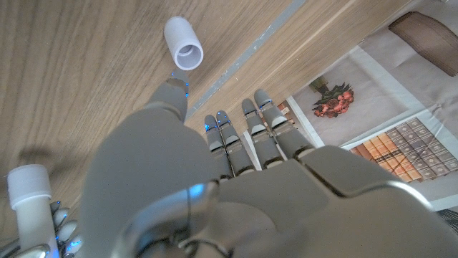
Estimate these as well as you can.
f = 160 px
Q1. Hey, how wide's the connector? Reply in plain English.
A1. Close to 1.2 inches.

